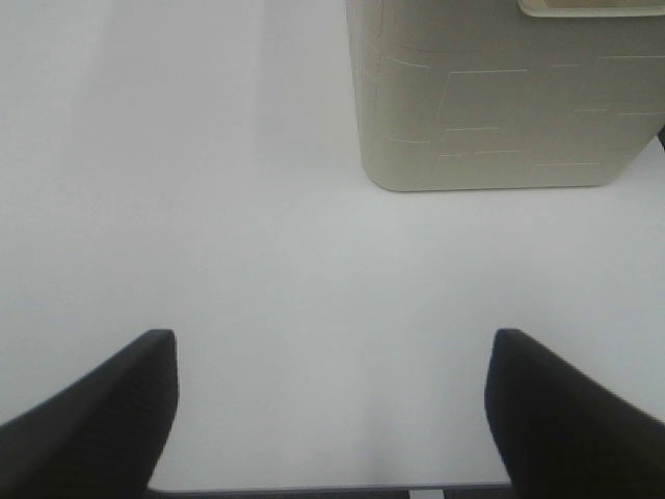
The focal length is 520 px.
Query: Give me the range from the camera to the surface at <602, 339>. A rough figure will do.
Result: 0.35 meters
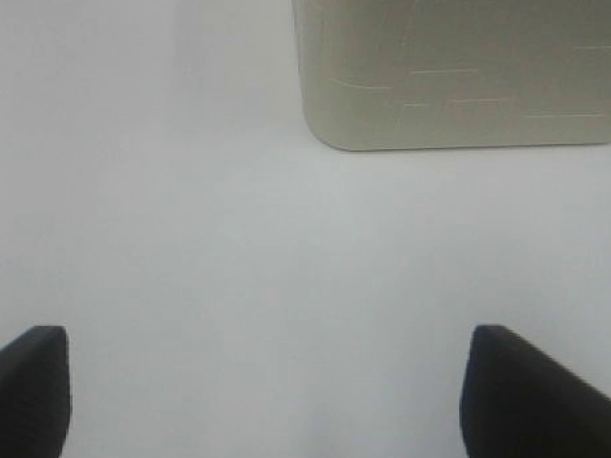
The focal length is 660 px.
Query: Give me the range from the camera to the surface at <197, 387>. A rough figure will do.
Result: 0.33 meters
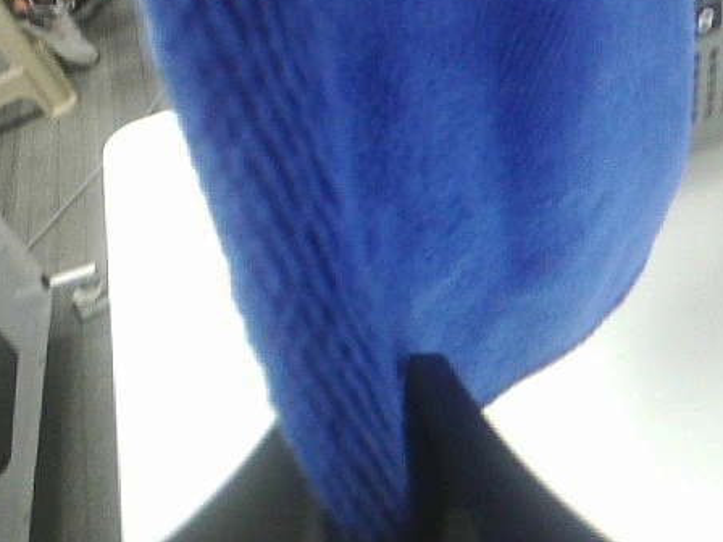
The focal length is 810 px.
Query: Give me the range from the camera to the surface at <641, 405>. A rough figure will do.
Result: 0.37 meters
